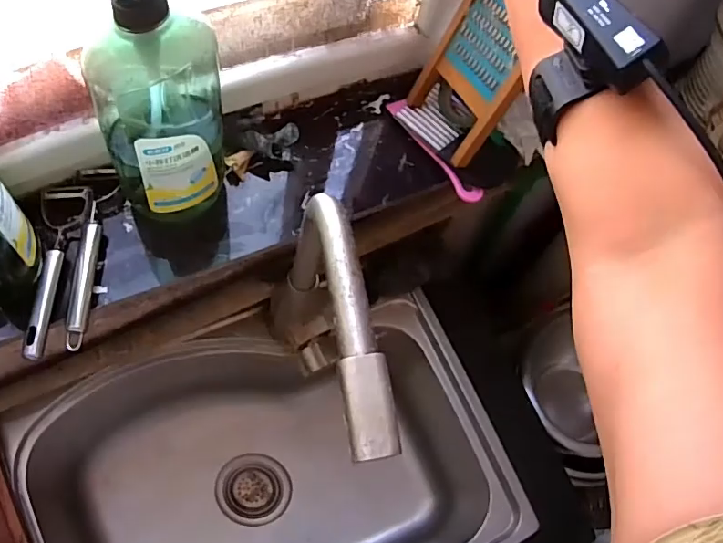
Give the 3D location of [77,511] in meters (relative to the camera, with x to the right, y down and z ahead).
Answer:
(-0.389, 0.355, 0.678)

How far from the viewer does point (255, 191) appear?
2.357ft

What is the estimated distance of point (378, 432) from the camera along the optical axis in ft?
1.036

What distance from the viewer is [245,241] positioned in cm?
71.2

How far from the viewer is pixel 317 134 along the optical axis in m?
0.565

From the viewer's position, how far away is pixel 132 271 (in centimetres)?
46.6

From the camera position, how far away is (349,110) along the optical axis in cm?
57.8

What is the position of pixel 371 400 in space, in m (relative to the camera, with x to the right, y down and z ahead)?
(0.007, 0.074, 0.321)

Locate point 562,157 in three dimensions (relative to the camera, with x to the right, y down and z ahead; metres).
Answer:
(0.105, -0.056, 0.272)

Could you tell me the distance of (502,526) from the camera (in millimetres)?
622

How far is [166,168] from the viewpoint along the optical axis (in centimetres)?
40.9

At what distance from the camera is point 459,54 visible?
51.1 cm
